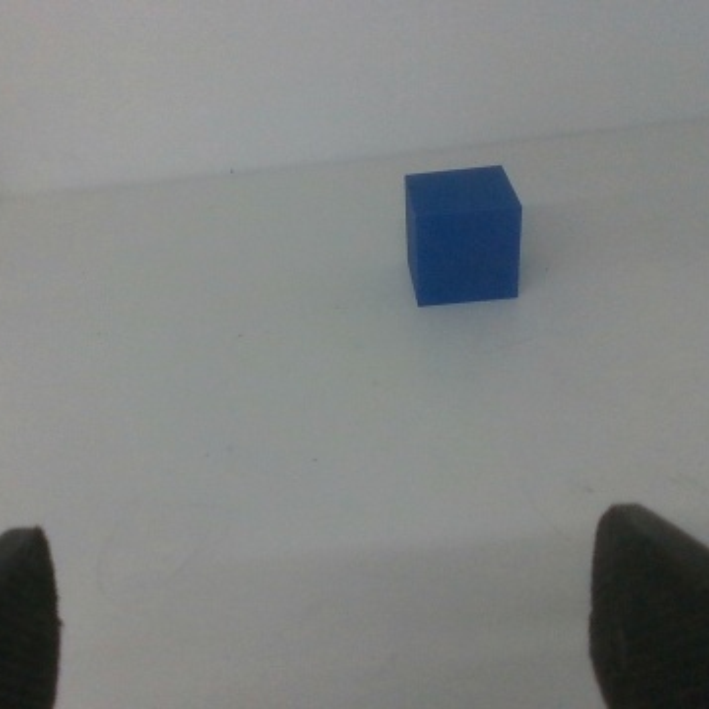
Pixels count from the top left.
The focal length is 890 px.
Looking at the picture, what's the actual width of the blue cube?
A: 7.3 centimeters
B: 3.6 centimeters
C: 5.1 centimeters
C
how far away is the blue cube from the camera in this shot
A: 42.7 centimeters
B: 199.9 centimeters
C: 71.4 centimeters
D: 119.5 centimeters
A
